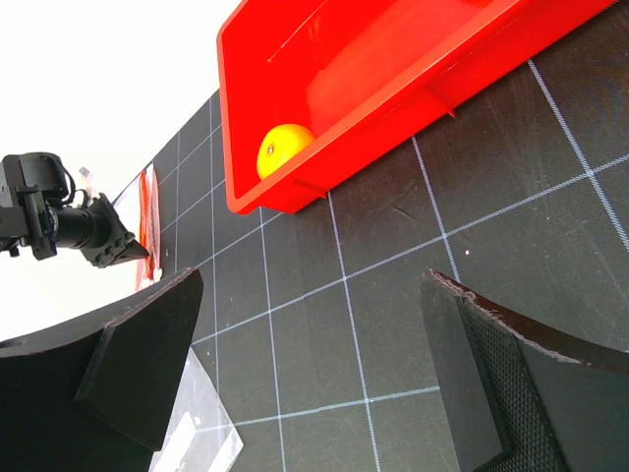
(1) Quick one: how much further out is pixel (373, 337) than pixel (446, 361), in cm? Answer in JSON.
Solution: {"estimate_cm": 20.7}
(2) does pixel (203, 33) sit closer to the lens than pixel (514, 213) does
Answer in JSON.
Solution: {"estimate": false}
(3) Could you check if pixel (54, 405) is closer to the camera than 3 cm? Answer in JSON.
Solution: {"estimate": false}
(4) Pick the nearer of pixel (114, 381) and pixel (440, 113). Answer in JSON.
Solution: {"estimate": "pixel (114, 381)"}
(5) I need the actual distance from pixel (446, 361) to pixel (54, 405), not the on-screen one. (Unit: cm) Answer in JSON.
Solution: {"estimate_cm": 10.3}
